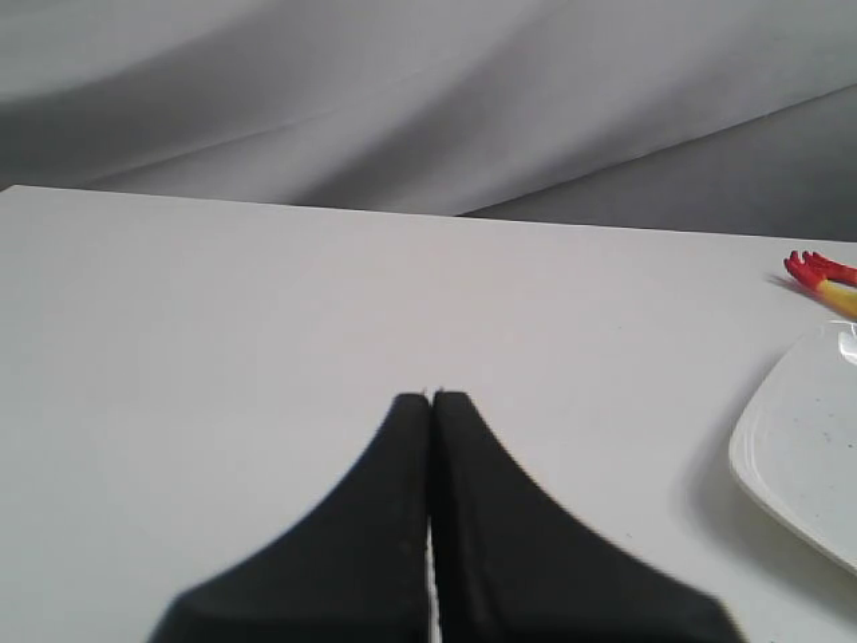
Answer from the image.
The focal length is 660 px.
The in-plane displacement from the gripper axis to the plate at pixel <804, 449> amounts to 21.8 centimetres right and 15.0 centimetres down.
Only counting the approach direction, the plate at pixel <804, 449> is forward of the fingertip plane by 22.9 centimetres.
